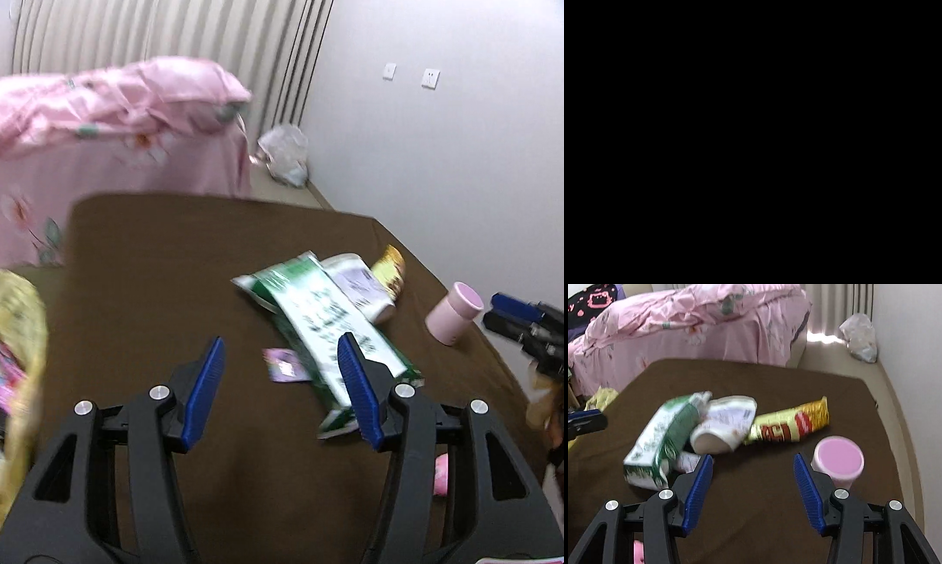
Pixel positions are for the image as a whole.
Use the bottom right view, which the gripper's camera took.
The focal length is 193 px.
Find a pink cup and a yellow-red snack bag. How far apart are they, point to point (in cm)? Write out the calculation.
Pink cup: at (838, 459), depth ~ 15.7 cm
Yellow-red snack bag: at (789, 426), depth ~ 24.8 cm
Offset in the image plane ~ 3.7 cm
Depth offset = 24.8 - 15.7 = 9.1 cm
Total distance = sqrt(offset in the image plane**2 + depth offset**2) = sqrt(3.7**2 + 9.1**2) = 9.8 cm
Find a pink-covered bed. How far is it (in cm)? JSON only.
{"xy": [696, 325], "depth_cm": 51.5}
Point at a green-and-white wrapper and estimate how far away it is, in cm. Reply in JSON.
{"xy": [658, 439], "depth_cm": 19.7}
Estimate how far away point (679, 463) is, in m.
0.207
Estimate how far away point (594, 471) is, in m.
0.203
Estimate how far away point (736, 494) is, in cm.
19.9
